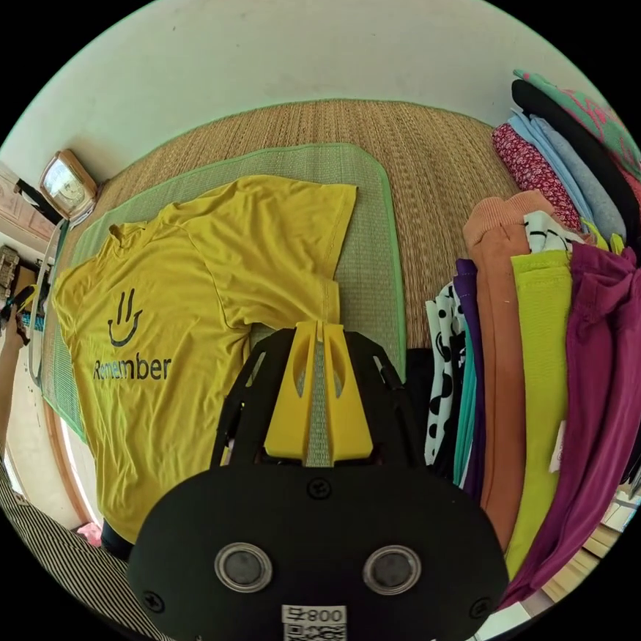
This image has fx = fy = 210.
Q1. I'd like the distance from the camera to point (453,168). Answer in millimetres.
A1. Looks like 290 mm.

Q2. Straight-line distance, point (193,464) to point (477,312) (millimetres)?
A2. Close to 400 mm.

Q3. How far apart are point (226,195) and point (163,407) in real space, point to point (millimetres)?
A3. Estimated: 370 mm.

